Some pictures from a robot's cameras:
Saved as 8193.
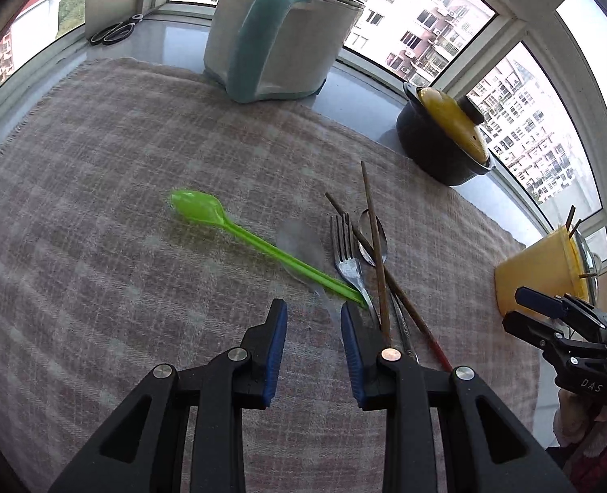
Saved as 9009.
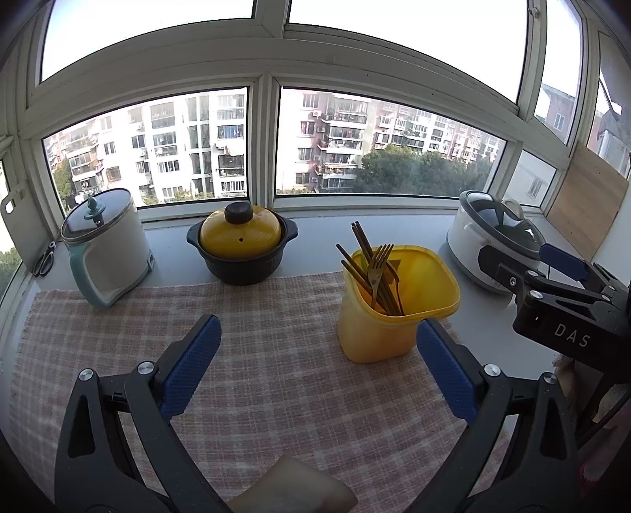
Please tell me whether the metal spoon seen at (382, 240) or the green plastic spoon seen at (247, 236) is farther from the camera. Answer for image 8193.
The metal spoon
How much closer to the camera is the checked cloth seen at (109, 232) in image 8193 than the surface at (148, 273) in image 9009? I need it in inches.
10.3 inches
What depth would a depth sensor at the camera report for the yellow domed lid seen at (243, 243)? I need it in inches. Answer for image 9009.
About 14.5 inches
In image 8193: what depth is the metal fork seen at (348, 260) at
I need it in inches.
About 8.1 inches
